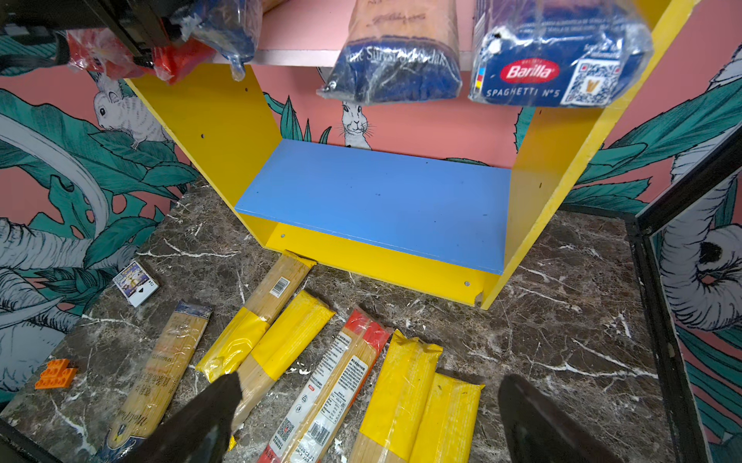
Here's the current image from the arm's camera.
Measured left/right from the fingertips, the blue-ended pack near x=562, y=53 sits 9.0 centimeters to the right.
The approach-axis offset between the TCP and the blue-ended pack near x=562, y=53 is 8.2 centimeters.
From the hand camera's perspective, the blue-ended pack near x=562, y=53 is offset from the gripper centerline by 10.6 centimeters up.
